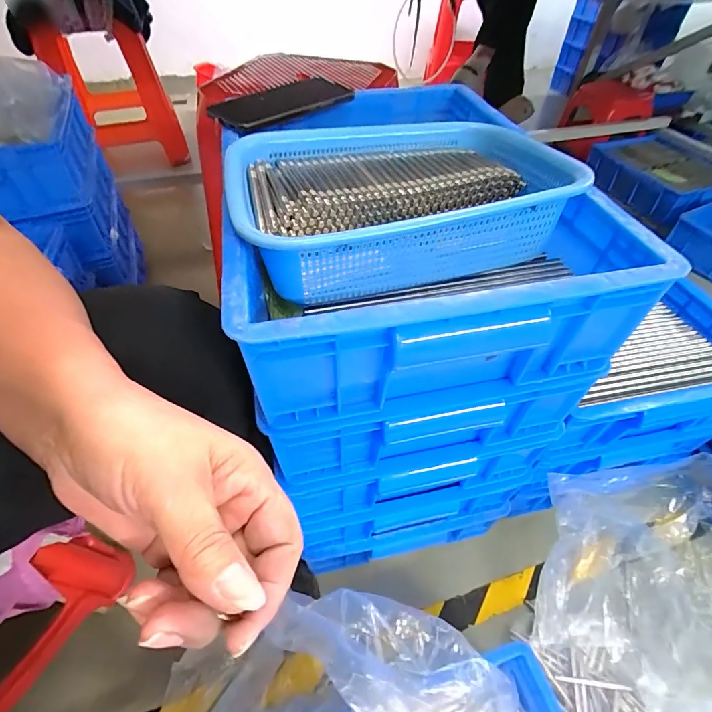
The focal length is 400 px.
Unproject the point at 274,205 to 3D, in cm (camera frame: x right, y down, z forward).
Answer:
(-7.0, -12.9, 34.2)

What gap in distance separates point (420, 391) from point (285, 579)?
0.184 meters

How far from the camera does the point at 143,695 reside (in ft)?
1.661

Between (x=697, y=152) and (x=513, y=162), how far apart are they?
1694 millimetres

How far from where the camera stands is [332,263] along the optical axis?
28.3cm

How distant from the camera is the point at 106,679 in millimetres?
518

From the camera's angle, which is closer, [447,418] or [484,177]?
[447,418]

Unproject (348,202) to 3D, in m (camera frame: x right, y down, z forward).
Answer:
(-0.007, -0.135, 0.350)

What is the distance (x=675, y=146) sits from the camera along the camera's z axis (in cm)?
151.0

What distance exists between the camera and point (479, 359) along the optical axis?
311 millimetres

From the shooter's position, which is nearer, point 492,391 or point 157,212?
point 492,391

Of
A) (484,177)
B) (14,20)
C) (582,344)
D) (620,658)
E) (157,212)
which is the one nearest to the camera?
(582,344)

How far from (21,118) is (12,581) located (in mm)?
783

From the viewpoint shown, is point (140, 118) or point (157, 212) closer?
point (140, 118)

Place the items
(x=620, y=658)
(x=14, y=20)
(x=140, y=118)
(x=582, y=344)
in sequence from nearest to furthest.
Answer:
(x=582, y=344) < (x=620, y=658) < (x=14, y=20) < (x=140, y=118)

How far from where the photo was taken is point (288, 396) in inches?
11.25

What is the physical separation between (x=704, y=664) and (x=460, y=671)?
358 mm

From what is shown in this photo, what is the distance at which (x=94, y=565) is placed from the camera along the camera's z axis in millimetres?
531

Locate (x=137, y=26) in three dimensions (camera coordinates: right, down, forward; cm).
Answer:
(-62.4, -94.1, 114.1)

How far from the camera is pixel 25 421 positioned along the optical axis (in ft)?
0.624

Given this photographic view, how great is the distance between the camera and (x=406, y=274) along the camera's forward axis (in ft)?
1.062

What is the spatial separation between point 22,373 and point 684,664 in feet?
2.497

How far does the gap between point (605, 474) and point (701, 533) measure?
0.220m
